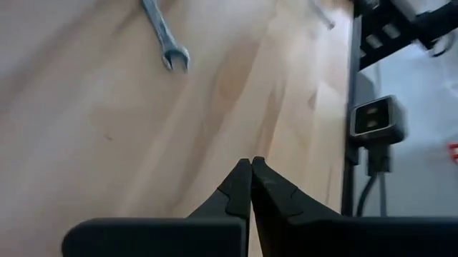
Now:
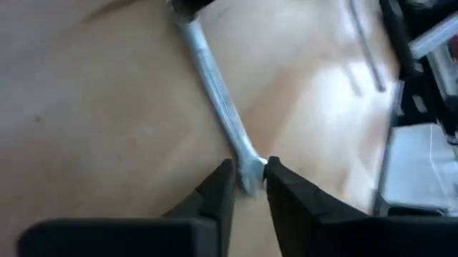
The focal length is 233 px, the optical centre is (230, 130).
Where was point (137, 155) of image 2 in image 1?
[163, 97]
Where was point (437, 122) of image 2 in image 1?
[413, 42]
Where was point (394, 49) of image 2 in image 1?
out of view
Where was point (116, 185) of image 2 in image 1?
[157, 113]
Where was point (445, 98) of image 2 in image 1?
[413, 18]
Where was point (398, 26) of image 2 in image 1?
out of view
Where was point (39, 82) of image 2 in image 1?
[105, 69]
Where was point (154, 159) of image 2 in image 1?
[173, 98]
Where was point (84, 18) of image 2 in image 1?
[113, 32]
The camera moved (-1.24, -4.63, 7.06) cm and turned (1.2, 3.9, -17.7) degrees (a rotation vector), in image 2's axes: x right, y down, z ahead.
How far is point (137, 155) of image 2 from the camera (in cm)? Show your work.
In image 1: (163, 97)
Lens distortion: small
Without the rotation = (163, 97) rotated by (-1.2, -3.9, 17.7) degrees = (159, 80)
Disparity in y = 80 - 155 = -75 px
Pixels from centre = 80 - 130 = -50 px
Depth = (focal length · move down - pixels from centre · move ahead) / disparity = (233 · (-4.63) - (-50) · 7.06) / (-75) = (-1078.79 - (-353)) / (-75) = -725.79 / (-75) = 9.7 cm
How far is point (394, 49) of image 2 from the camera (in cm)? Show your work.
In image 1: out of view, so can't triangulate
Estimated depth ≈ 36.2 cm
